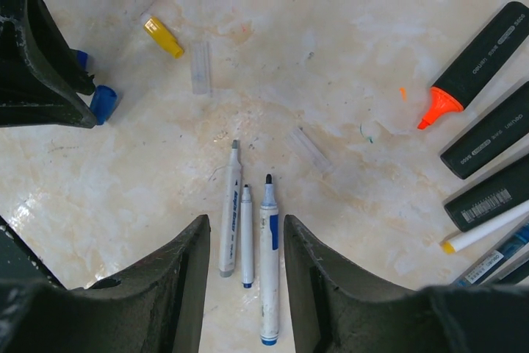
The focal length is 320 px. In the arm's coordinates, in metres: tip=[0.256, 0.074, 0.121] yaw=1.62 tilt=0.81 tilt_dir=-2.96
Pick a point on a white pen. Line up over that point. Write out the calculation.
White pen: pixel (233, 187)
Spot straight below the gripper: (268, 196)
Error right in the image ≈ -0.028 m
Error up in the image ≈ 0.006 m
Image right, in the arm's axes = (cos(yaw), sin(yaw)) = (cos(1.62), sin(1.62)) = (-0.049, 0.999)
Image up, in the arm's axes = (-sin(yaw), cos(yaw)) = (-0.999, -0.049)
Move = error right * image right + error up * image up = -0.028 * (-0.049, 0.999) + 0.006 * (-0.999, -0.049) = (-0.005, -0.028) m
Goal = tip + move = (0.256, 0.074) + (-0.005, -0.028) = (0.251, 0.046) m
Distance to move = sqrt((-0.005)^2 + (-0.028)^2) = 0.028 m
Lined up to begin with (within 0.02 m)? 0.028 >= 0.02, so no
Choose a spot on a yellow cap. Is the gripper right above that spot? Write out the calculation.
Yellow cap: pixel (155, 29)
Spot straight below the gripper: (268, 196)
Error right in the image ≈ -0.089 m
Error up in the image ≈ 0.131 m
Image right, in the arm's axes = (cos(yaw), sin(yaw)) = (cos(1.62), sin(1.62)) = (-0.049, 0.999)
Image up, in the arm's axes = (-sin(yaw), cos(yaw)) = (-0.999, -0.049)
Move = error right * image right + error up * image up = -0.089 * (-0.049, 0.999) + 0.131 * (-0.999, -0.049) = (-0.127, -0.095) m
Goal = tip + move = (0.256, 0.074) + (-0.127, -0.095) = (0.129, -0.021) m
Distance to move = sqrt((-0.127)^2 + (-0.095)^2) = 0.159 m
Lined up (within 0.02 m)? 0.159 >= 0.02, so no
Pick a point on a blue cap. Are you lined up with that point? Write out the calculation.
Blue cap: pixel (105, 95)
Spot straight below the gripper: (268, 196)
Error right in the image ≈ -0.131 m
Error up in the image ≈ 0.080 m
Image right, in the arm's axes = (cos(yaw), sin(yaw)) = (cos(1.62), sin(1.62)) = (-0.049, 0.999)
Image up, in the arm's axes = (-sin(yaw), cos(yaw)) = (-0.999, -0.049)
Move = error right * image right + error up * image up = -0.131 * (-0.049, 0.999) + 0.080 * (-0.999, -0.049) = (-0.074, -0.135) m
Goal = tip + move = (0.256, 0.074) + (-0.074, -0.135) = (0.182, -0.061) m
Distance to move = sqrt((-0.074)^2 + (-0.135)^2) = 0.154 m
Lined up (within 0.02 m)? 0.154 >= 0.02, so no
